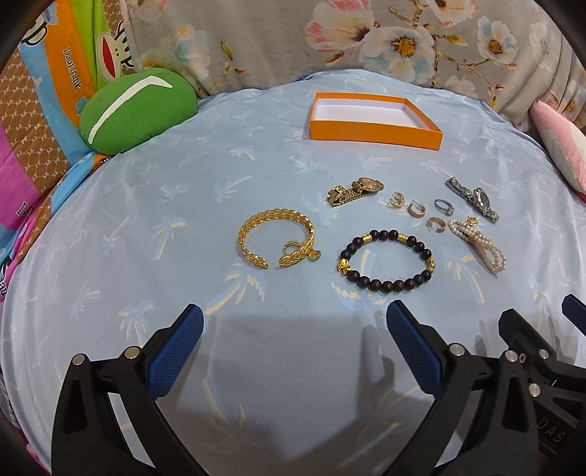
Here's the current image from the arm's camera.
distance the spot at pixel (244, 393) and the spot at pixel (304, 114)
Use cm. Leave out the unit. 44.3
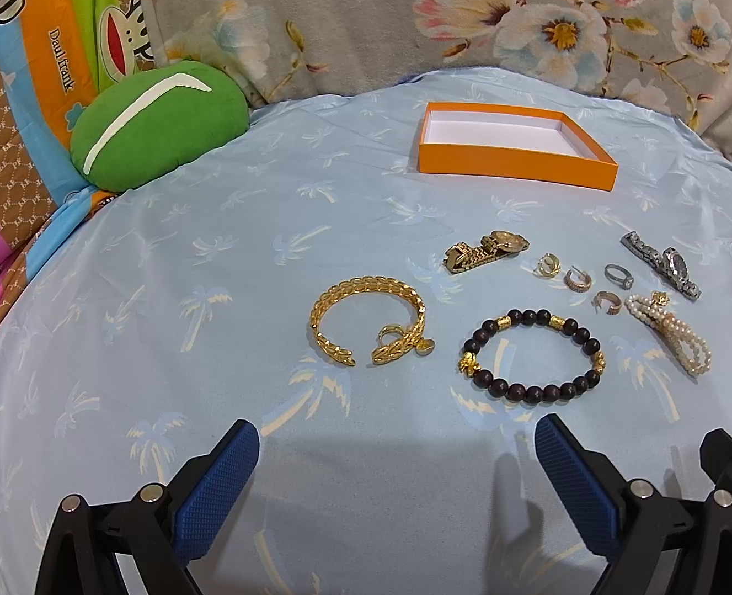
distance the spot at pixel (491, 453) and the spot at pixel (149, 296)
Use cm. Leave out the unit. 24.9
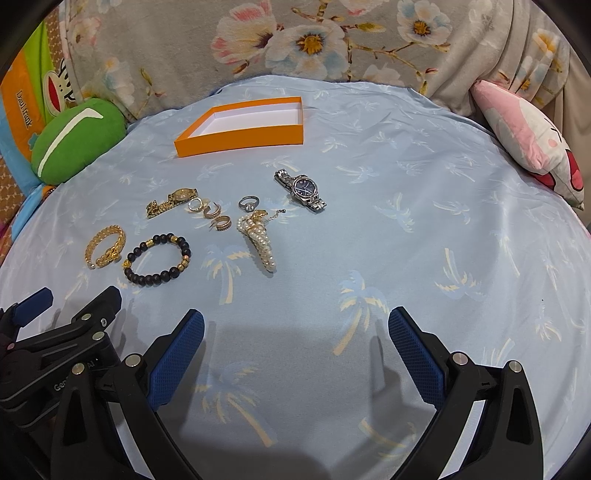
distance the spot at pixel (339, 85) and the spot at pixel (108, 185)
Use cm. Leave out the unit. 58.4
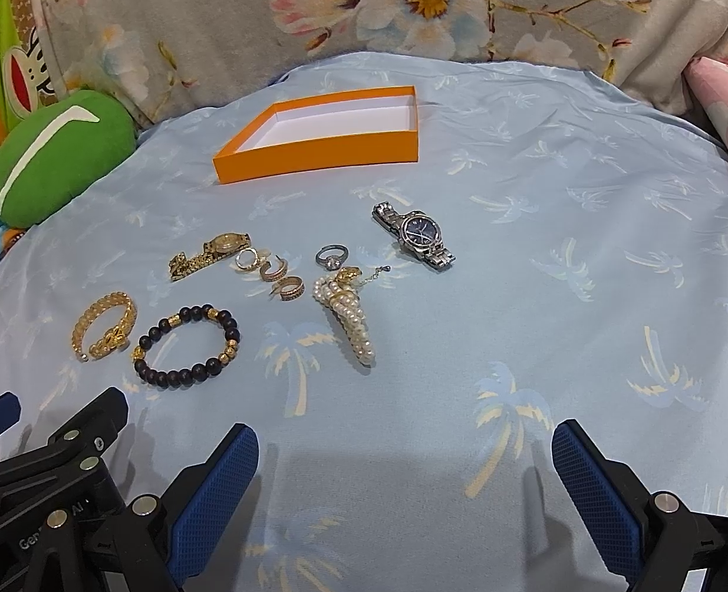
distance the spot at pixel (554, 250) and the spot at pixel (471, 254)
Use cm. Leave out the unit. 5.4
